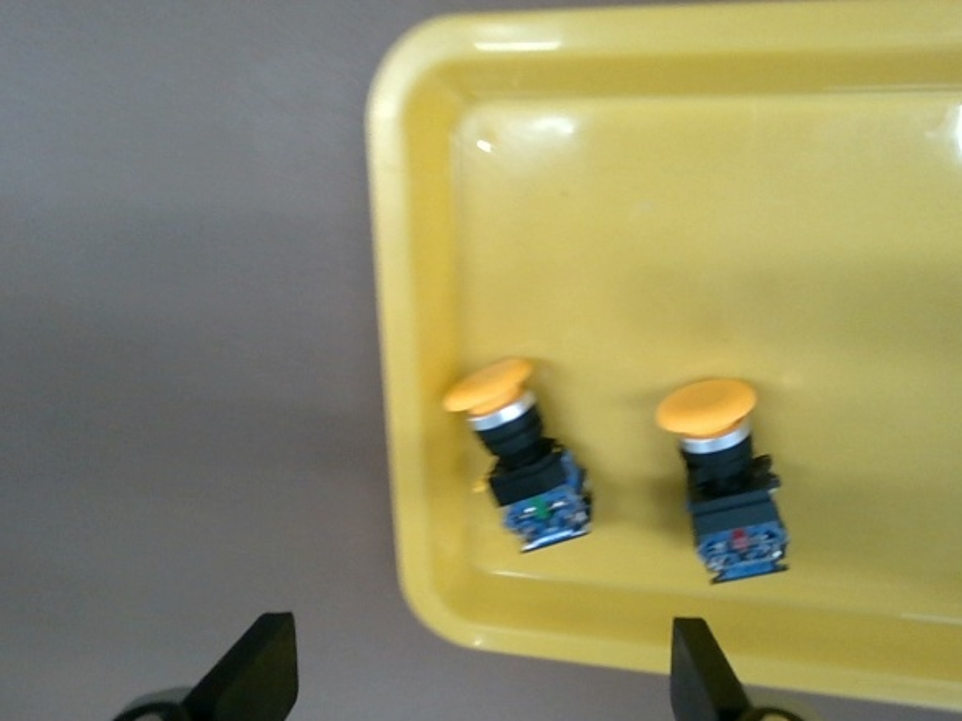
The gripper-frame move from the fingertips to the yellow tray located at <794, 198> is 4 in to the right, 5 in up and 4 in forward.
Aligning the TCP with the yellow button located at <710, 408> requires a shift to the right.
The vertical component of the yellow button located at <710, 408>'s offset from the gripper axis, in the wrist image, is 2 in up.
